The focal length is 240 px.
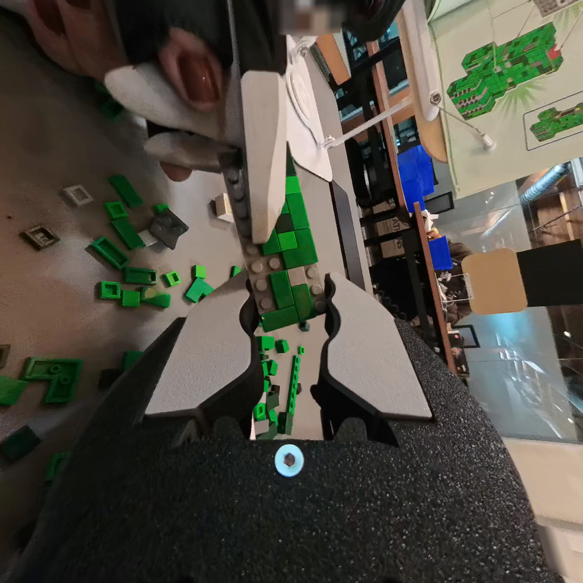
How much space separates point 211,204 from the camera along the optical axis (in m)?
0.183

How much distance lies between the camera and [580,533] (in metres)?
2.693

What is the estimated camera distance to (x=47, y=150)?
106mm

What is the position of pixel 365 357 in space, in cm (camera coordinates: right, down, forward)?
(2.3, 2.1, 7.7)

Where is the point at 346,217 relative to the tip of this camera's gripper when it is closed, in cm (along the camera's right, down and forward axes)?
(10.8, -13.7, 34.4)

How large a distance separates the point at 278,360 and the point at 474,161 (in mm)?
339

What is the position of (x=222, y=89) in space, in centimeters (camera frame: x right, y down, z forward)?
(-2.5, -7.2, 8.6)

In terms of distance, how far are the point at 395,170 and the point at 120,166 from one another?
1.696 m

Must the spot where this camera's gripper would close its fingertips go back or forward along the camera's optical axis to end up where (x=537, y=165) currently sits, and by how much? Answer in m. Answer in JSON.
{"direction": "forward", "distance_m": 0.153}

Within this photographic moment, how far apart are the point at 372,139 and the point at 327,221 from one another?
5.524ft

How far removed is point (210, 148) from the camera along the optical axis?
4.57 inches

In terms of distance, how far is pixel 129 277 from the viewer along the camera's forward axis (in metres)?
0.123

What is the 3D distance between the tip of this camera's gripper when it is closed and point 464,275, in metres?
1.605

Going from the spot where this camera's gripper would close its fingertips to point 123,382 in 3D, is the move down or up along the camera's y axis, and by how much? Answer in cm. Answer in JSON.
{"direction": "down", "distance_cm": 3.5}

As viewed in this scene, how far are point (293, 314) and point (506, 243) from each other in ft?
13.044

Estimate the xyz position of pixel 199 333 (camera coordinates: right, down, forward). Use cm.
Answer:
(-3.2, 1.5, 8.5)

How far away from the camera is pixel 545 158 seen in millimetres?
293

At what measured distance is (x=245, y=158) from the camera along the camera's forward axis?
0.091 m

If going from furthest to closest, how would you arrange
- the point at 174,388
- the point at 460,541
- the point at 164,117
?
the point at 164,117
the point at 174,388
the point at 460,541

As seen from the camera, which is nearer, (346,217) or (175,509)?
(175,509)

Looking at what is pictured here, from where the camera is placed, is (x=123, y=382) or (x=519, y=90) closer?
(x=123, y=382)

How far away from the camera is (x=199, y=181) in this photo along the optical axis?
0.178 meters

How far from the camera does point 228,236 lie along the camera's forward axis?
19.2cm

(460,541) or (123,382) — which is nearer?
(460,541)

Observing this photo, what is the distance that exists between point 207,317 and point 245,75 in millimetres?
82

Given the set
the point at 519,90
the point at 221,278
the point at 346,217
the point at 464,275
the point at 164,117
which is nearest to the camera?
the point at 164,117

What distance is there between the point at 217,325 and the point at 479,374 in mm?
4118
